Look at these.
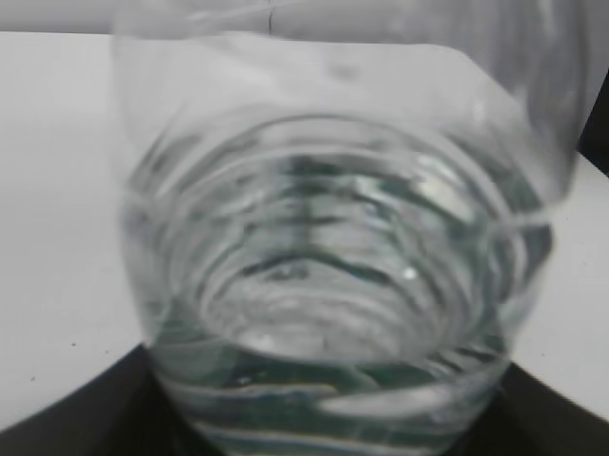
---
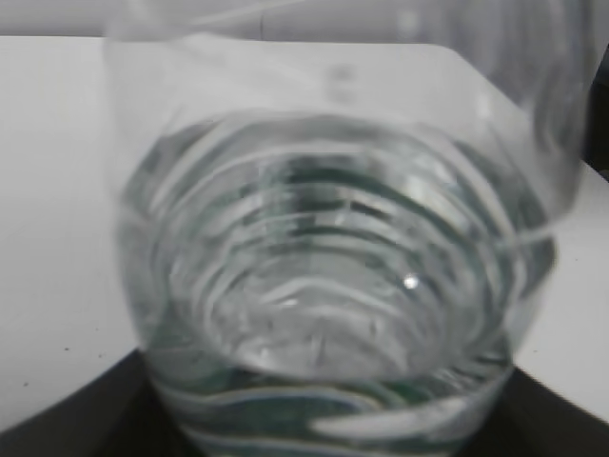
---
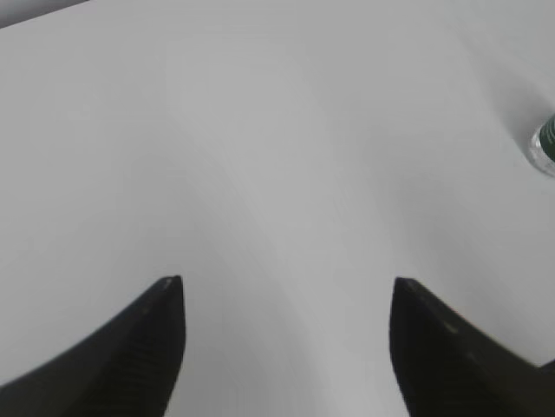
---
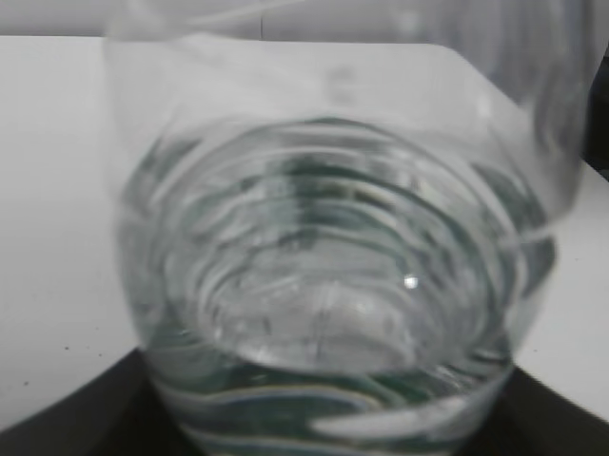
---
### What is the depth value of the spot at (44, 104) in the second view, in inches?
13.2

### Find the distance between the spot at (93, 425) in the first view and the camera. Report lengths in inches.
2.7

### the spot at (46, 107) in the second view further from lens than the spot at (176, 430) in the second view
yes

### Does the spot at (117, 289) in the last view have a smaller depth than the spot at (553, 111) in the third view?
yes

